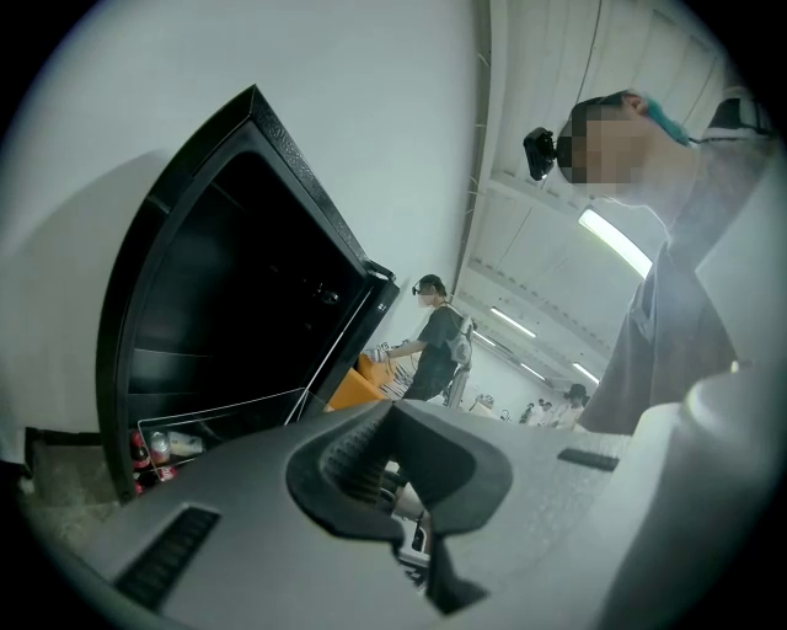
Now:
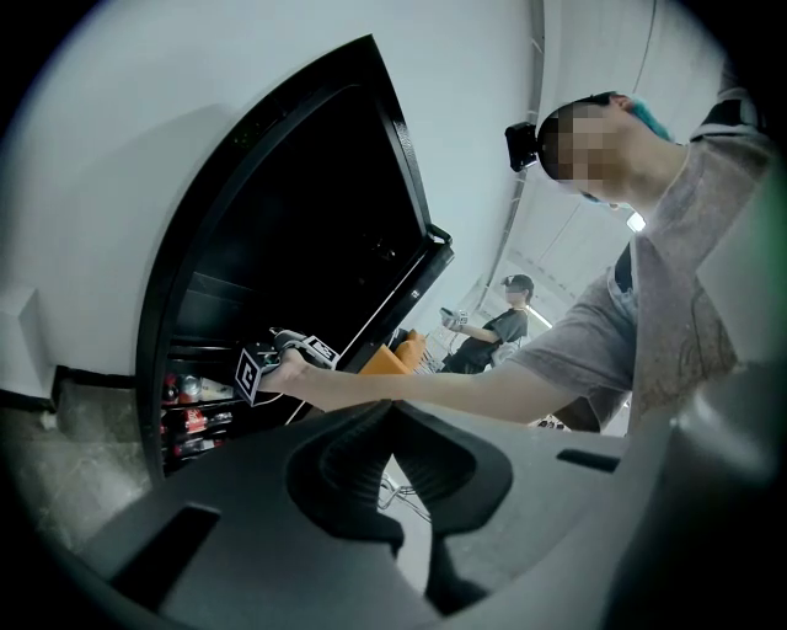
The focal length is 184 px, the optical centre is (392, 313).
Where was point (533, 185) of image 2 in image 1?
[485, 195]
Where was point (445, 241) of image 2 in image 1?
[388, 278]
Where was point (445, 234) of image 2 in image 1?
[387, 271]
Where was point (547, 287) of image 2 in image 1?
[509, 288]
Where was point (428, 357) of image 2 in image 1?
[402, 372]
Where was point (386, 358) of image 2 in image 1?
[355, 382]
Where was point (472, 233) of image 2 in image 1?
[430, 248]
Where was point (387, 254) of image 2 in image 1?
[330, 297]
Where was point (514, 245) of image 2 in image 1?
[473, 253]
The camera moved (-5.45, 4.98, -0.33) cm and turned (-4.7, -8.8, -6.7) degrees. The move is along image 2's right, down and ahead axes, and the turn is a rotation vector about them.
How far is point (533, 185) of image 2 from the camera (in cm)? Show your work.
Same point in image 1: (485, 195)
Lens distortion: too large to triangulate
Estimated depth ≈ 137.9 cm
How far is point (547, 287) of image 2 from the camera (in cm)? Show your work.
Same point in image 1: (509, 288)
Lens distortion: too large to triangulate
Estimated depth ≈ 257.1 cm
